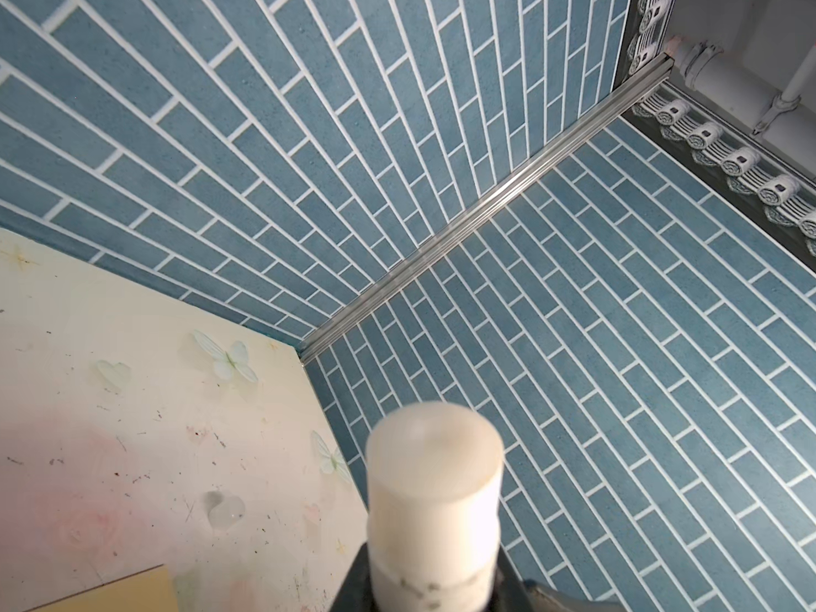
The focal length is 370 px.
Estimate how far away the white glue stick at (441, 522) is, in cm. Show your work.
Physical span: about 2.2 cm
Opposite edges: (367, 522), (498, 522)
Apparent span = 498 - 367 = 131 px
Depth = focal length * physical span / apparent span = 370 * 2.2 / 131 = 6.2 cm
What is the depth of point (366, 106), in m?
0.506
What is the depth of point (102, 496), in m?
0.312
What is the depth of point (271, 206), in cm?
54.7
